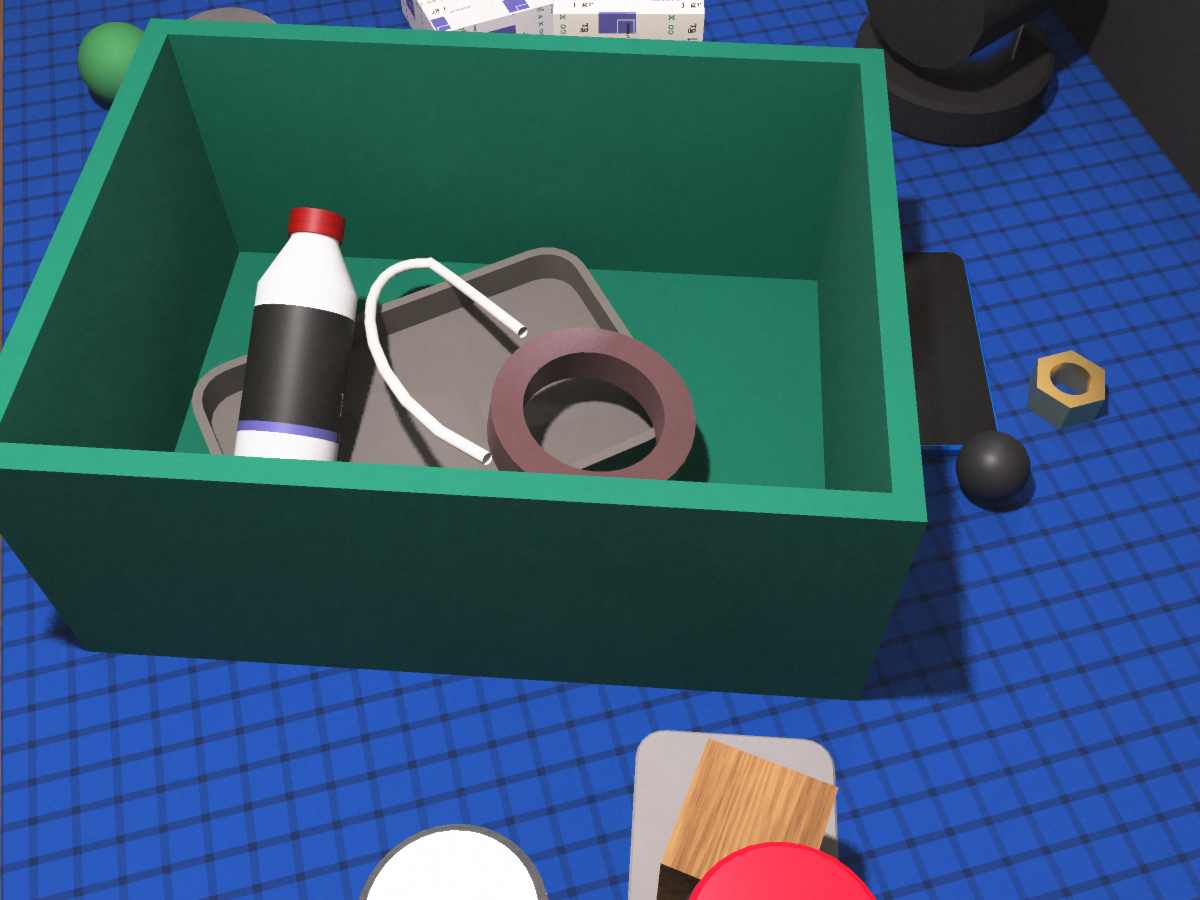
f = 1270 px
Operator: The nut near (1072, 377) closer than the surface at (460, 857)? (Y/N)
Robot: N
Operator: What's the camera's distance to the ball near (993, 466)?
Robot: about 685 millimetres
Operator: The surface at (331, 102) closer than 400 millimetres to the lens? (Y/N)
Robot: N
